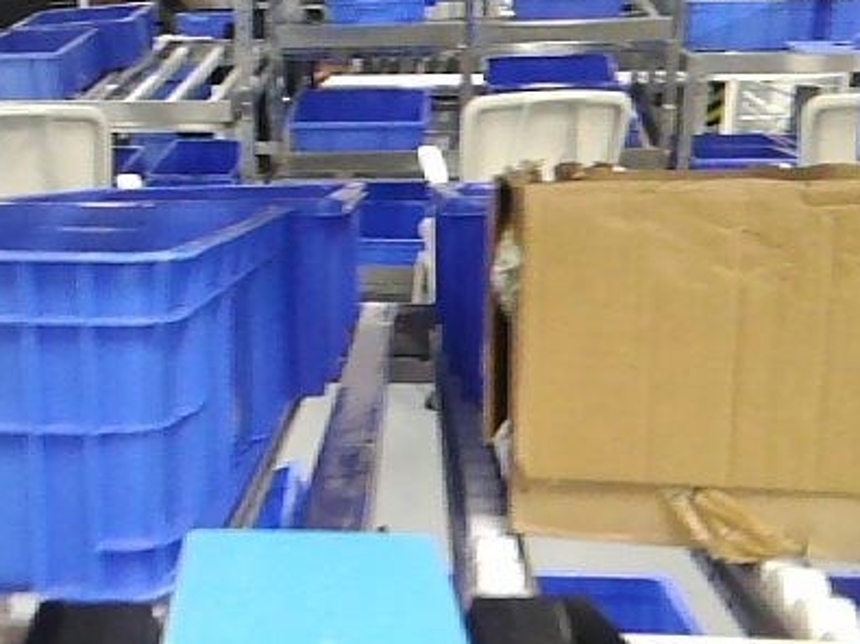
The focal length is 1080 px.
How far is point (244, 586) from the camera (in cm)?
10.4
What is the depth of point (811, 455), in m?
0.520
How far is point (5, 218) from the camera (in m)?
0.881
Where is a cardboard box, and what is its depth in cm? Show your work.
Pixel: (745, 364)
Edges: (745, 175), (745, 558)
Size in pixels = 558 - 175 = 383 px
Real size ≈ 18.8 cm
Depth = focal length · real size / size in pixels = 1080 · 18.8 / 383 = 53.0 cm
